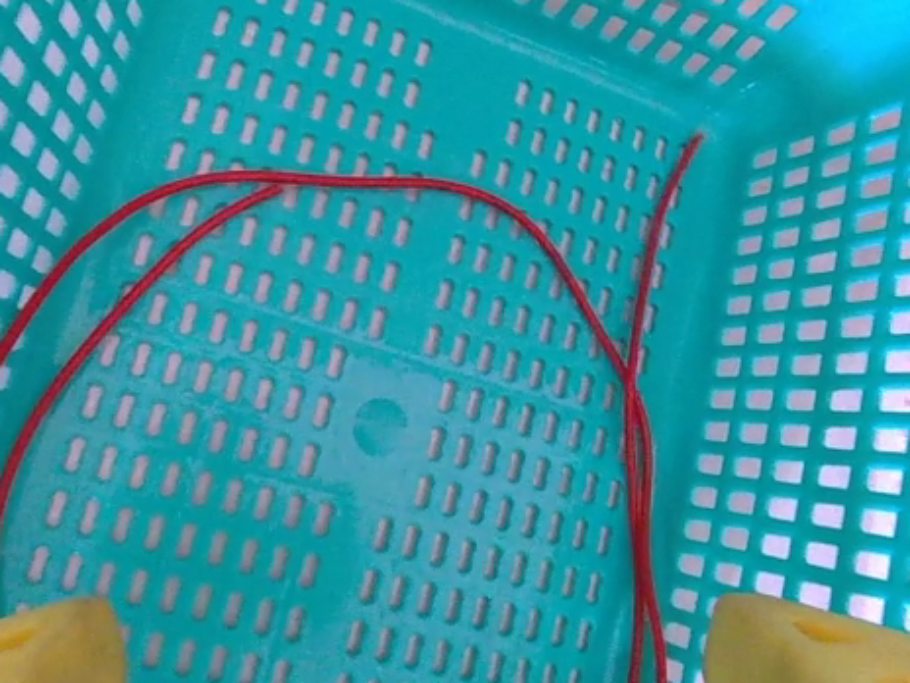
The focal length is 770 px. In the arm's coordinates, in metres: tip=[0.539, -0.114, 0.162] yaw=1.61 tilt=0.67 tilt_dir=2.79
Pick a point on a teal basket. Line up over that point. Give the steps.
Teal basket: at (332, 473)
Spot straight below the gripper: (279, 546)
Offset right in the image: about 0.015 m
Offset up in the image: about 0.021 m
Image right, in the arm's axes = (cos(yaw), sin(yaw)) = (cos(1.61), sin(1.61)) = (-0.039, 0.999)
Image up, in the arm's axes = (-sin(yaw), cos(yaw)) = (-0.999, -0.039)
Move = offset right * image right + offset up * image up = 0.015 * (-0.039, 0.999) + 0.021 * (-0.999, -0.039) = (-0.022, 0.014) m
New position = tip + move = (0.539, -0.114) + (-0.022, 0.014) = (0.517, -0.100) m
Length of the move = sqrt((-0.022)^2 + 0.014^2) = 0.026 m
Already lined up (within 0.02 m)? 0.026 >= 0.02, so no
